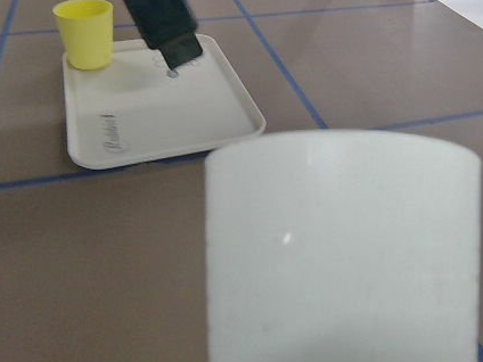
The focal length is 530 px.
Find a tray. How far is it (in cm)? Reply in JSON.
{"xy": [131, 114], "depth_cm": 65.1}
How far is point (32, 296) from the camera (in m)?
0.419
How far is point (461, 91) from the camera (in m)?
0.745
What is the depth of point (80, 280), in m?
0.434
